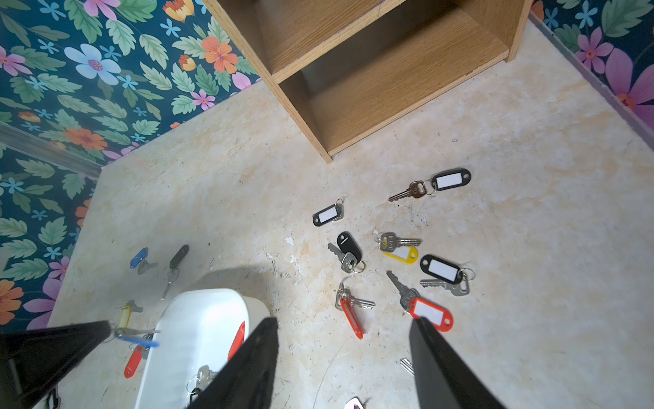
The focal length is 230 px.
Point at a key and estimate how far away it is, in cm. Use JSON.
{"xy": [391, 242], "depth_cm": 30.8}
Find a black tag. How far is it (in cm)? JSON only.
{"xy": [441, 269], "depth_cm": 27.3}
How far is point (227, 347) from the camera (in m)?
0.340
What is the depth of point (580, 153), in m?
0.268
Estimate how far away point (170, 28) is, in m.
0.473
